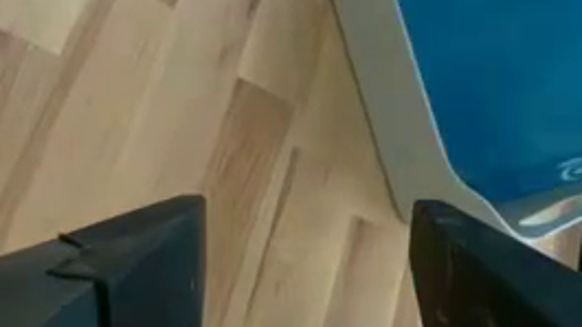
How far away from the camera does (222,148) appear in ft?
1.191

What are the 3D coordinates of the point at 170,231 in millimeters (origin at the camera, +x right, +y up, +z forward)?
(-15, -8, 89)

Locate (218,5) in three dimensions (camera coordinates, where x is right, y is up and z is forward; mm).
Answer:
(-39, 84, 372)

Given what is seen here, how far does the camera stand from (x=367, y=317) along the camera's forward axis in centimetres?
39.7

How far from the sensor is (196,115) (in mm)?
358

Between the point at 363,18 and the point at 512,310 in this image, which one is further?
the point at 363,18

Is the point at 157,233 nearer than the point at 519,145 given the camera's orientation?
Yes

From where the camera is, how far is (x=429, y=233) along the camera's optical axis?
99mm

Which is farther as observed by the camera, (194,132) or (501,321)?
(194,132)

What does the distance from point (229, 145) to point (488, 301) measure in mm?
290

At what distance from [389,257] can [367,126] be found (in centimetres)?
7.5

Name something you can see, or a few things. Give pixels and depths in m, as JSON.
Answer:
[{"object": "blue case", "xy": [543, 38], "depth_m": 0.382}]

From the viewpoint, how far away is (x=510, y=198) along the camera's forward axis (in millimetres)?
391

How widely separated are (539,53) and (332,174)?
12.7 centimetres

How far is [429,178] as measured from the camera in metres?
0.387

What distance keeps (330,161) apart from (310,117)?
0.027 m

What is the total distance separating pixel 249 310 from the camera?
360mm

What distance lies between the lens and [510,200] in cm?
39.2
